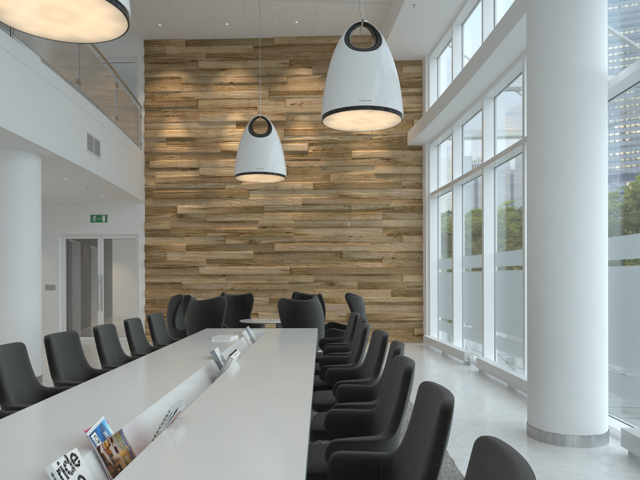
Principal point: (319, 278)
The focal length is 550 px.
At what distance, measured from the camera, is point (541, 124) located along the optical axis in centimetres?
477

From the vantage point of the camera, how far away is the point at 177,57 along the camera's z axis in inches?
482

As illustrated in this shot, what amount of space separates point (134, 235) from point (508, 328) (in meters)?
8.35

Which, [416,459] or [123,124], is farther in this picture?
[123,124]

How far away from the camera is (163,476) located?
1.90 m

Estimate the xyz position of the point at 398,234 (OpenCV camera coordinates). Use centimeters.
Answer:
(171, -95, 1210)

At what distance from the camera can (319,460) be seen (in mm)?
2922

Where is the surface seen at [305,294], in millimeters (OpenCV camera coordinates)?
(-271, 313, 10664)

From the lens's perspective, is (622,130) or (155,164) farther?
(155,164)

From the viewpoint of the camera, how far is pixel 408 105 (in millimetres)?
12039

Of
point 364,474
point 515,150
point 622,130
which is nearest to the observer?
point 364,474

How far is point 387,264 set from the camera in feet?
39.7

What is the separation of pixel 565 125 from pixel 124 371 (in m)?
4.04

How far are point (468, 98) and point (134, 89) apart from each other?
7.58 m

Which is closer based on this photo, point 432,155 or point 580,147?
point 580,147

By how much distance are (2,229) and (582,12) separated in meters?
6.94

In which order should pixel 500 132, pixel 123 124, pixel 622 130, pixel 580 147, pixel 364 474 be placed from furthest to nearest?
1. pixel 123 124
2. pixel 500 132
3. pixel 622 130
4. pixel 580 147
5. pixel 364 474

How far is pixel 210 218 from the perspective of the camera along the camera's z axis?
12250 millimetres

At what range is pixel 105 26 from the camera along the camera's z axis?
3672mm

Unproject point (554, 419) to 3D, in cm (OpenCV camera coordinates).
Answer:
(198, 120, 469)

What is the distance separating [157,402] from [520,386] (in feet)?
16.0

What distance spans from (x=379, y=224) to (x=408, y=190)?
0.97m

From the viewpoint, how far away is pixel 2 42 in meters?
6.16
